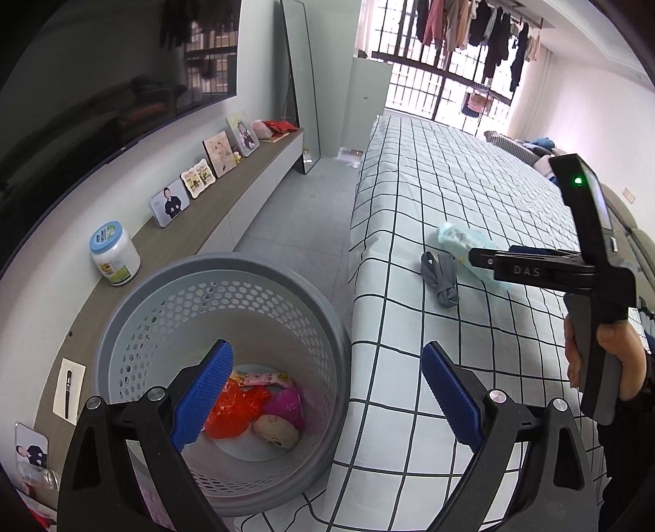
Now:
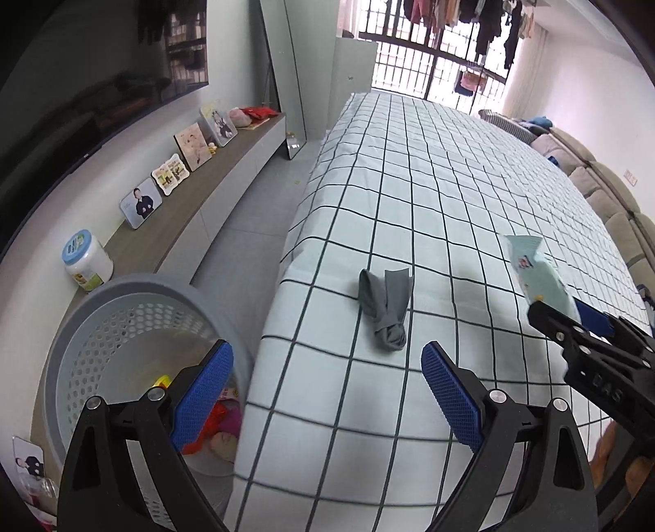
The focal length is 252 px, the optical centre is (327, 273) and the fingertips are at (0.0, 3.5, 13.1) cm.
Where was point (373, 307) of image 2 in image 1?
[433, 276]
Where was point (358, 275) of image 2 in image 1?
[420, 257]
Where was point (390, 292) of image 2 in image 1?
[443, 269]
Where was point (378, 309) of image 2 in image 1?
[437, 276]
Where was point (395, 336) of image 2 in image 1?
[452, 295]
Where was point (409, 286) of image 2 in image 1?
[454, 264]
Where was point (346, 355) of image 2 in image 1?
[421, 309]
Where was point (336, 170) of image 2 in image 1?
[385, 183]
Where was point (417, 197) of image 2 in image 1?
[448, 209]
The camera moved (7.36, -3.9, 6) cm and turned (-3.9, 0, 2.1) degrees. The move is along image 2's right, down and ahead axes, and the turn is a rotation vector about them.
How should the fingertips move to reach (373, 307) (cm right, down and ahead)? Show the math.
Match in image 1: (433, 276)
Lens distortion: too large to triangulate
Depth ~ 17.3 cm
Right of the camera = (x - centre x) * depth / focal length = (373 - 327) * 17.3 / 252 = 3.2 cm
Down from the camera = (y - centre y) * depth / focal length = (307 - 273) * 17.3 / 252 = 2.3 cm
From the fingertips = (right, down, depth) - fingertips = (3.2, 2.3, 17.3) - (0.0, 3.5, 13.1) = (3.2, -1.2, 4.2) cm
Between the fingers? no
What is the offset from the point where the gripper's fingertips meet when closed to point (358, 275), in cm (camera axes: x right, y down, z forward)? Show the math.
Match in image 1: (420, 257)
Lens distortion: too large to triangulate
Depth ~ 19.9 cm
Right of the camera = (x - centre x) * depth / focal length = (358 - 327) * 19.9 / 252 = 2.4 cm
Down from the camera = (y - centre y) * depth / focal length = (275 - 273) * 19.9 / 252 = 0.2 cm
From the fingertips = (right, down, depth) - fingertips = (2.4, 0.2, 19.9) - (0.0, 3.5, 13.1) = (2.4, -3.3, 6.8) cm
Between the fingers? no
